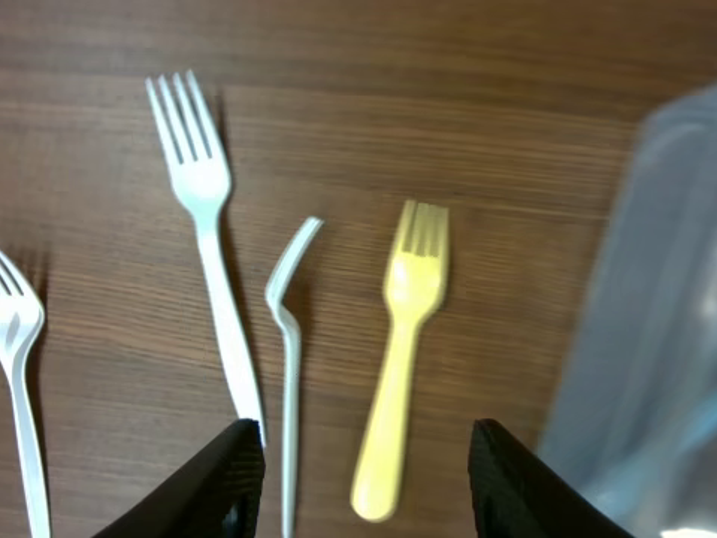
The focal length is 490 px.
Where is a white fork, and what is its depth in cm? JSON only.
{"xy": [199, 172], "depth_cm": 22.4}
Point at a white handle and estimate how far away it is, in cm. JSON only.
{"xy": [229, 331], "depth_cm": 23.3}
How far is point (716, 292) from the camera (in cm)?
22.8
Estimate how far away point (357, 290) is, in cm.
23.3
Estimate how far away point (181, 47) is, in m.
0.220
